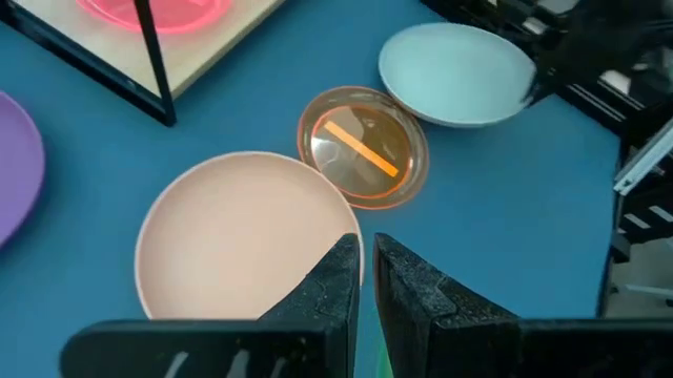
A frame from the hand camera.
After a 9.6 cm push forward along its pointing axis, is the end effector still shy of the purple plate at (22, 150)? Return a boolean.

True

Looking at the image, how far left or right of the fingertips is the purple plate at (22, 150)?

Left by 28.3 cm

